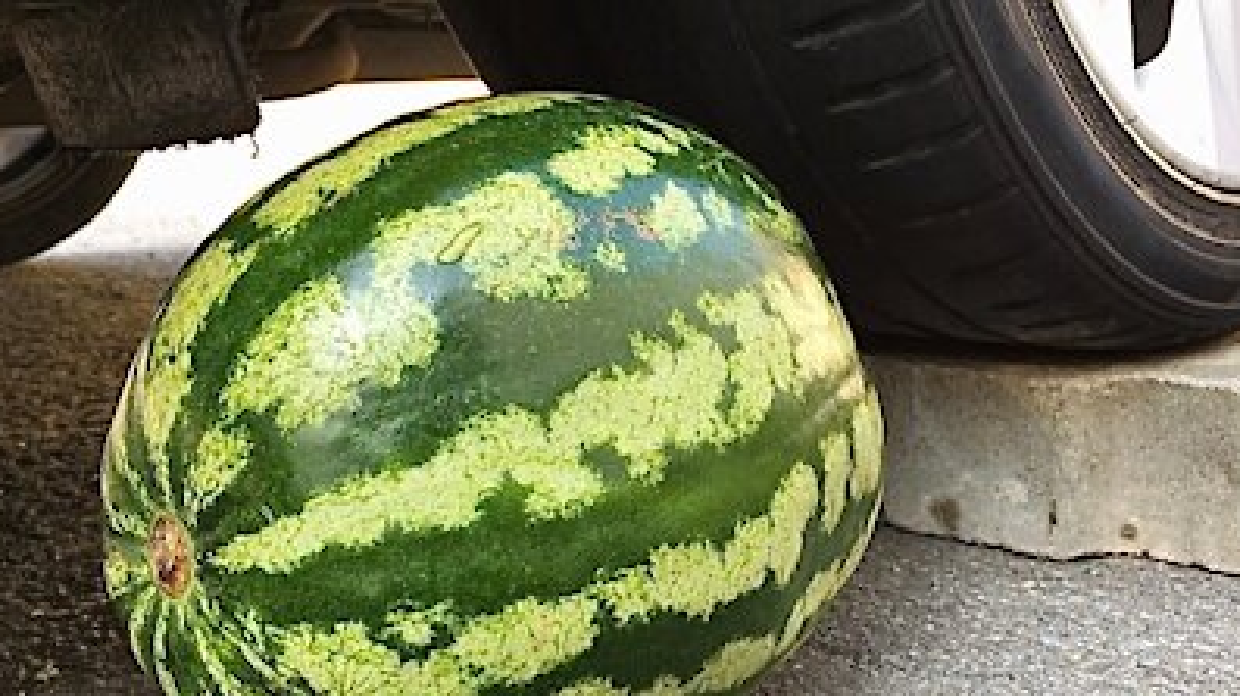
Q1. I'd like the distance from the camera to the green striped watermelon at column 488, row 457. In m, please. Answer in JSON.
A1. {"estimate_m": 0.984}

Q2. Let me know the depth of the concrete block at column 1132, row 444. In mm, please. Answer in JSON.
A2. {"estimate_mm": 1318}

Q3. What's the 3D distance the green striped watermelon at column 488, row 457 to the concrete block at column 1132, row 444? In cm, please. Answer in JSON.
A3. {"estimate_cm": 43.6}

